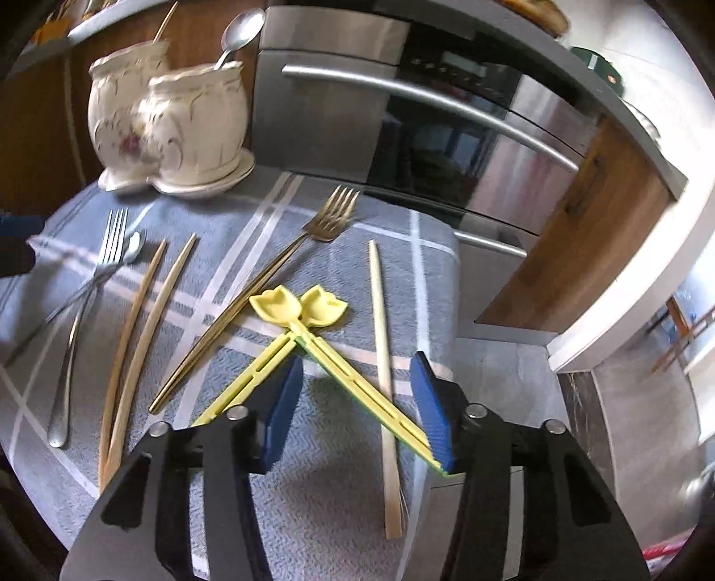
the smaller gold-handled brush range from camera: Not in view
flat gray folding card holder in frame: No
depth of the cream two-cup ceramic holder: 13 cm
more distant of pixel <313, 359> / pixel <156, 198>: Pixel <156, 198>
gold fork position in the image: <250, 291>
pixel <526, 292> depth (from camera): 61 cm
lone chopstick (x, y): <380, 339>
